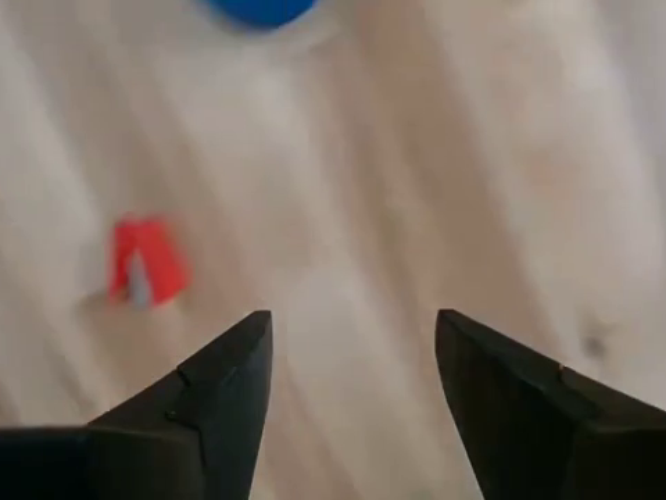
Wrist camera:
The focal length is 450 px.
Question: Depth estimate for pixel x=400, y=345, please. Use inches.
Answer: Pixel x=400, y=345 sits about 8.4 inches away.

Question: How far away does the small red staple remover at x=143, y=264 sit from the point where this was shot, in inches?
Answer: Its depth is about 7.7 inches.

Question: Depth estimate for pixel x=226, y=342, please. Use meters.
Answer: Looks like 0.084 meters.

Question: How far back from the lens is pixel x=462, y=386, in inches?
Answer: Roughly 3.5 inches from the viewpoint.

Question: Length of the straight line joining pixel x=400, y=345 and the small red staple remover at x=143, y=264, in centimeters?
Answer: approx 12.4 centimeters

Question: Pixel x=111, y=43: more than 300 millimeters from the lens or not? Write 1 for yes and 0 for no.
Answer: 0

